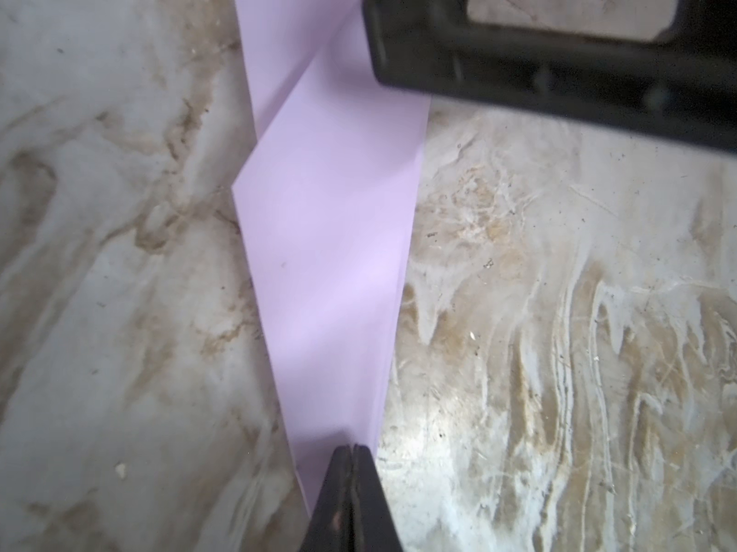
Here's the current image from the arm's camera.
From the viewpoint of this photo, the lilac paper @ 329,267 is 10.3 centimetres away.
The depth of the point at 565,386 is 13.0 centimetres.
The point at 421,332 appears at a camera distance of 11.3 centimetres.
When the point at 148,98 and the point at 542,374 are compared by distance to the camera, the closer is the point at 148,98.
